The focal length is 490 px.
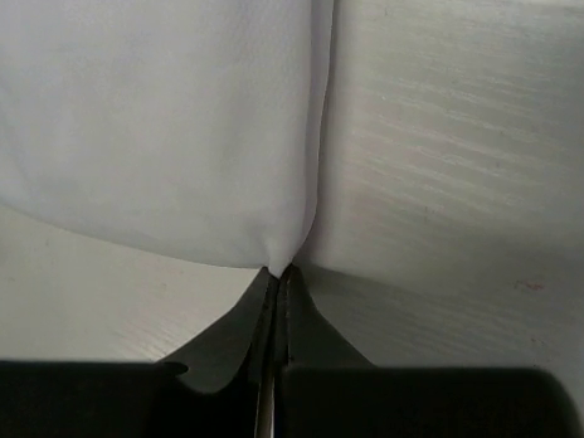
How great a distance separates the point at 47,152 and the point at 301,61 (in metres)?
0.119

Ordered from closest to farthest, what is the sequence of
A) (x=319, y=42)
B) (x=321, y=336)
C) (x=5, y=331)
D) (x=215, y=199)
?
(x=321, y=336) → (x=319, y=42) → (x=215, y=199) → (x=5, y=331)

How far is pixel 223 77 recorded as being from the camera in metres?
0.138

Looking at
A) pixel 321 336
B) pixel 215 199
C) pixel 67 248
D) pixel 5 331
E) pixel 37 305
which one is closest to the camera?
pixel 321 336

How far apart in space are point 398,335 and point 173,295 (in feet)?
0.288

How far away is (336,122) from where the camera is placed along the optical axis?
12.6 cm

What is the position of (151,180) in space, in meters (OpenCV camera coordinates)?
(-0.047, -0.013, 0.165)

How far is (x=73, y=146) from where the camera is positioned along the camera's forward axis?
182 mm

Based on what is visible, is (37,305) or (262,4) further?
(37,305)

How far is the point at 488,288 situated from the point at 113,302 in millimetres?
152

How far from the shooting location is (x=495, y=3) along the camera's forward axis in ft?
0.323

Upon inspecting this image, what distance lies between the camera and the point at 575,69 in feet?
0.310

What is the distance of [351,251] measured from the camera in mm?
136

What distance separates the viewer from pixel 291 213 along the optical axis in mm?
139

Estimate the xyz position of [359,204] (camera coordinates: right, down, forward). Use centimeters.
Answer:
(1.8, -0.4, 13.0)

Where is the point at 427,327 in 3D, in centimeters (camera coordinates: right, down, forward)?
(3.6, 2.9, 13.0)

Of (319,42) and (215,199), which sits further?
(215,199)

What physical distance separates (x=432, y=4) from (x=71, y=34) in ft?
0.399

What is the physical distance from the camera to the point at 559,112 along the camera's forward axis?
0.322ft

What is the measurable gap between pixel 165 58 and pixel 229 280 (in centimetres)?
7.2

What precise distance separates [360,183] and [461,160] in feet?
0.087

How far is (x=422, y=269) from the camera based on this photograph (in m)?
0.126
